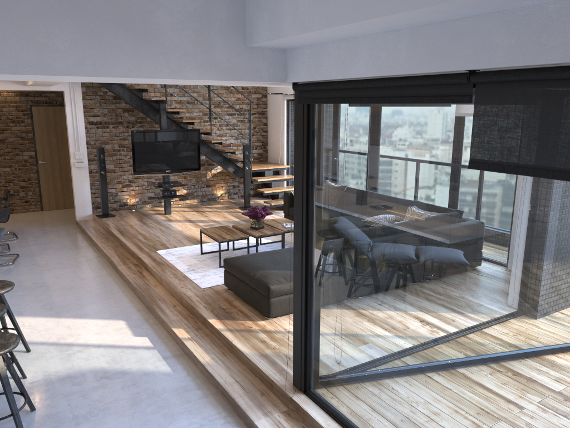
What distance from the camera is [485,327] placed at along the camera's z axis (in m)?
2.08

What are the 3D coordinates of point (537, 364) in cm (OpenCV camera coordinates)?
(97, 55, 189)

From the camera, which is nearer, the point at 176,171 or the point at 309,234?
the point at 309,234

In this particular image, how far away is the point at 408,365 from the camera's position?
8.23 ft

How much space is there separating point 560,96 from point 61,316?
4.94m

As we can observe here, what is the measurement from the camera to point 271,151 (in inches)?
413

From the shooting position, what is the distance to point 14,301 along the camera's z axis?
5.49 meters

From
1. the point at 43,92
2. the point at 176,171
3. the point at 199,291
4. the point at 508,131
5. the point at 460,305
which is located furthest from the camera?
the point at 43,92

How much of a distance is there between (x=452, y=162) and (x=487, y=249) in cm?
40

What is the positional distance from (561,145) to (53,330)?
464 centimetres

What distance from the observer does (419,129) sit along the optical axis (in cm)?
226

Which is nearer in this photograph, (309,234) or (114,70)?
(114,70)

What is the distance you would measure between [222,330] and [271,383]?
903 millimetres

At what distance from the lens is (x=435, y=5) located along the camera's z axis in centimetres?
158

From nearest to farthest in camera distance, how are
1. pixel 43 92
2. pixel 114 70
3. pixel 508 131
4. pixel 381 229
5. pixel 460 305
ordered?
pixel 508 131 < pixel 460 305 < pixel 114 70 < pixel 381 229 < pixel 43 92

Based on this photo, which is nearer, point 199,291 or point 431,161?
point 431,161

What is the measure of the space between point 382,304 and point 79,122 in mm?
7531

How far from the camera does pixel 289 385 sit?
3.48m

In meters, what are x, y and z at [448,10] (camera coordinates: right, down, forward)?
(0.55, -0.71, 1.68)

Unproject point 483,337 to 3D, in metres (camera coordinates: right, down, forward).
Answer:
(0.84, 0.49, 2.09)

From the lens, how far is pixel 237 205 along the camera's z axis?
9.75 meters

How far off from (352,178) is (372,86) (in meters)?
0.57

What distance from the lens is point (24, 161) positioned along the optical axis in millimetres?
9807
